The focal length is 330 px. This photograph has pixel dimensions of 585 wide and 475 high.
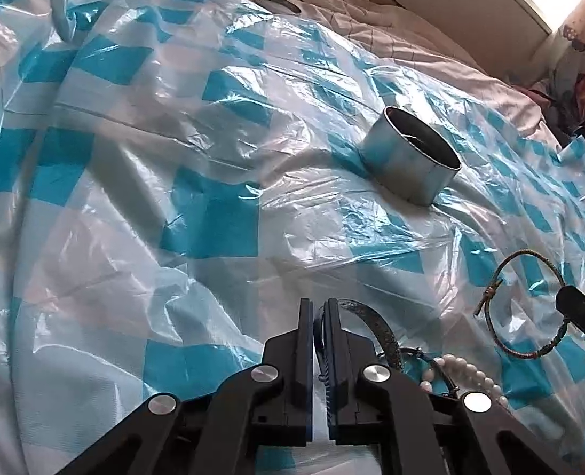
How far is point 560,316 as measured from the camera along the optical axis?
0.850 feet

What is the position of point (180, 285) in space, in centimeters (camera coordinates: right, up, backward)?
(-5.5, -2.4, -15.3)

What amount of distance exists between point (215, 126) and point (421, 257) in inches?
6.58

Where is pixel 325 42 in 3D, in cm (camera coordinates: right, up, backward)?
(5.1, 32.8, -48.3)

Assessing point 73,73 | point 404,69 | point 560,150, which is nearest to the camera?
point 73,73

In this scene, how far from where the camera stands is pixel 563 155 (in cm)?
70.1

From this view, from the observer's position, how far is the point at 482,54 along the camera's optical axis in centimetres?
101.0

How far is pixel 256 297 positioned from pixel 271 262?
0.022 metres

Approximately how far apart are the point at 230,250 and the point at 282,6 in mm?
612

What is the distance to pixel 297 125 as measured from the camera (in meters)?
0.255

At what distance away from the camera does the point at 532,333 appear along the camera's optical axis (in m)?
0.214

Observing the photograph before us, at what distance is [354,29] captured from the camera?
641 mm

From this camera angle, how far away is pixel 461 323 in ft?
0.616

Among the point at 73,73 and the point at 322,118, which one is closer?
the point at 73,73

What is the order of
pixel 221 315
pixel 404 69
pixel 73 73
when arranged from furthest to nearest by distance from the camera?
pixel 404 69 > pixel 73 73 > pixel 221 315

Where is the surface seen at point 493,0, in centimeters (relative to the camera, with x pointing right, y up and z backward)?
(75.2, 90.0, -82.7)

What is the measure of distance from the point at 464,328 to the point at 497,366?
0.044 meters

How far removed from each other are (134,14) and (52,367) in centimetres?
30.9

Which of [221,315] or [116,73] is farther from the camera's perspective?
[116,73]

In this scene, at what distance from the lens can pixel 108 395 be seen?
0.318 ft

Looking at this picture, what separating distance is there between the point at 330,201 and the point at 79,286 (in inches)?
6.35

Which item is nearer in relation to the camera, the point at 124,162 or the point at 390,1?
the point at 124,162

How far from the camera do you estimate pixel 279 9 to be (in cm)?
54.1
